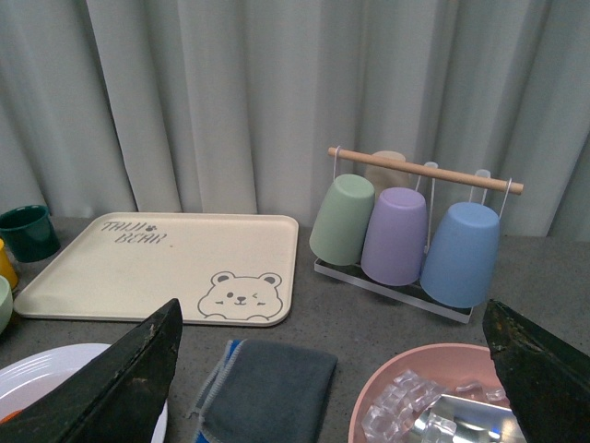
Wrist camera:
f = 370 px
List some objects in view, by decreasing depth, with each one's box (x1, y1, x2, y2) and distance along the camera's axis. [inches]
dark green mug: [0, 205, 60, 262], 22.9 in
cream bear tray: [15, 213, 298, 327], 22.6 in
beige cup: [364, 150, 410, 199], 21.1 in
cup drying rack: [314, 147, 524, 324], 19.6 in
light green cup: [310, 174, 375, 266], 18.8 in
light green cup: [0, 276, 13, 333], 18.2 in
purple cup: [360, 187, 428, 286], 17.4 in
blue cup: [420, 202, 500, 308], 16.1 in
white plate: [0, 343, 168, 443], 15.2 in
dark gray folded cloth: [195, 340, 337, 443], 14.7 in

